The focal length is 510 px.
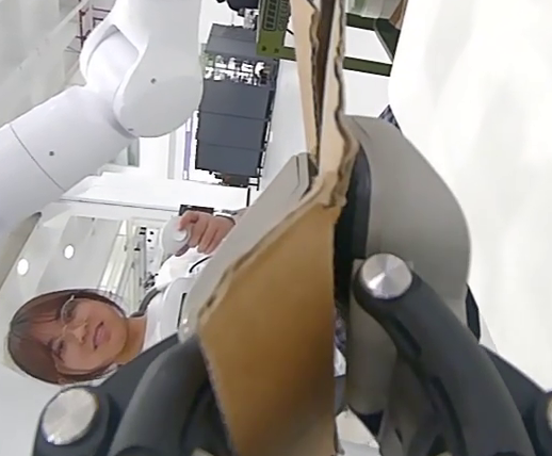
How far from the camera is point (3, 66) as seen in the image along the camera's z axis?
18.776ft

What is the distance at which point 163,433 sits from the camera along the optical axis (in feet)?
0.234

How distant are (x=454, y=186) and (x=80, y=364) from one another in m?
0.814

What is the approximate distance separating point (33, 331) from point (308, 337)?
1044 millimetres

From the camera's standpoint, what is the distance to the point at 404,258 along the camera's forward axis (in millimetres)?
98

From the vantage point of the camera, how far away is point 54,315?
40.57 inches

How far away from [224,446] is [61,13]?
7.390 meters

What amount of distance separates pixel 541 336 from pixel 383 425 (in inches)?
11.16

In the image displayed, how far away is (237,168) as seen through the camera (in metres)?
5.165

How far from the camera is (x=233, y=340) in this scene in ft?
0.263

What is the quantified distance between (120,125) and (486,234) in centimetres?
37.5

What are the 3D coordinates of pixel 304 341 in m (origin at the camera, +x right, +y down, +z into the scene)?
(0.005, 0.019, 0.090)

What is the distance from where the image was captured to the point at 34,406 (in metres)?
0.417

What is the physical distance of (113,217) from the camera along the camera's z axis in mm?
5956

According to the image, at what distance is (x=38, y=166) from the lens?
1.718ft

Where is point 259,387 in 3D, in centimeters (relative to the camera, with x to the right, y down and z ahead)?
(-0.3, 2.5, 8.4)

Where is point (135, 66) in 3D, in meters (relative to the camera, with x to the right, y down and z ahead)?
(-0.135, -0.152, 0.484)

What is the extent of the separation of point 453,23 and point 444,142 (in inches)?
4.82
